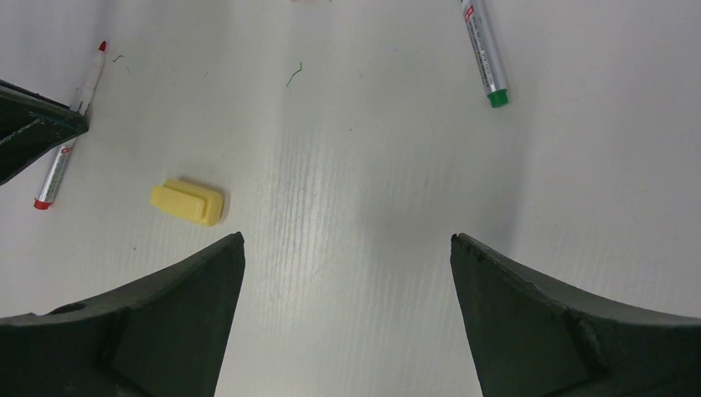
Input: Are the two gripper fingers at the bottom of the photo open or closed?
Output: They are open
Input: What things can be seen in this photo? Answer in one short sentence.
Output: Two markers, one with red ends and one with a green end, and a small yellow block lie on a pale surface, with dark gripper parts at the edges.
Input: Quick one: depth of the spot at pixel (157, 267)? Give it in m.
Output: 0.259m
Input: Along the viewing direction, how far away is the green pen at (485, 48)? Give it in m.
Output: 0.194m
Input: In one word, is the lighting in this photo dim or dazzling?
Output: Dim
